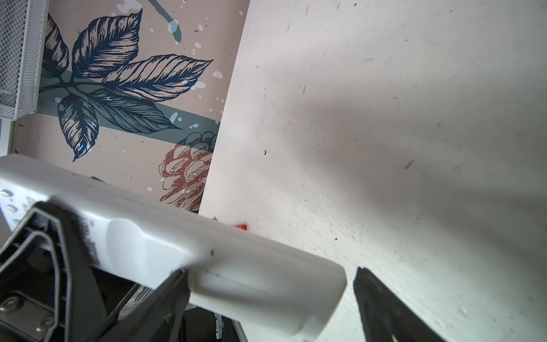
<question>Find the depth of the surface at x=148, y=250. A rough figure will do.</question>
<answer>~92 millimetres</answer>
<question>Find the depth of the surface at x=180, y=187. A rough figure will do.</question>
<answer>~552 millimetres</answer>
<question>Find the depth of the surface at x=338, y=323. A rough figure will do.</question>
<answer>~175 millimetres</answer>
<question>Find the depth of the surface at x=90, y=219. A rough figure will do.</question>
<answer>~94 millimetres</answer>
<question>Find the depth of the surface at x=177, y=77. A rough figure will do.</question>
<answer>~476 millimetres</answer>
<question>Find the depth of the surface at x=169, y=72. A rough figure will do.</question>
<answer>~465 millimetres</answer>
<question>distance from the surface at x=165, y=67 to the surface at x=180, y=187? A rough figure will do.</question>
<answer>~293 millimetres</answer>
